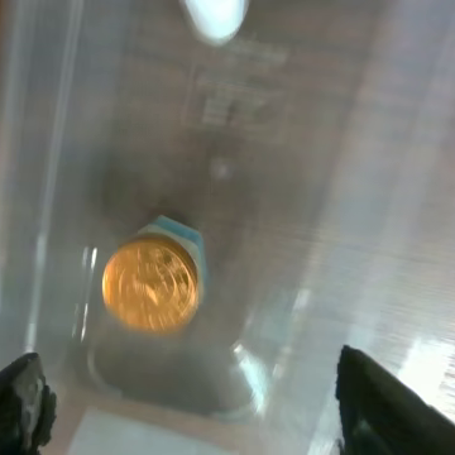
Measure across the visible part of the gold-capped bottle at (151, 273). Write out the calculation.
Physical size ≈ 4.0 cm
Edges: (106, 267), (203, 280)
Size in pixels = √((203 - 106)² + (280 - 267)²) = 98 px
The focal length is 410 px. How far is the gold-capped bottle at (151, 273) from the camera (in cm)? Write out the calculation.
Depth = focal length · physical size / size in pixels = 410 · 4.0 / 98 = 16.7 cm
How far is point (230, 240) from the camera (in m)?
0.217
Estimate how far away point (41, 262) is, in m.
0.228
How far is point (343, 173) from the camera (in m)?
0.205
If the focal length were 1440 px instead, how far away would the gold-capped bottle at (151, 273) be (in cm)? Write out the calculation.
Depth = focal length · physical size / size in pixels = 1440 · 4.0 / 98 = 58.8 cm
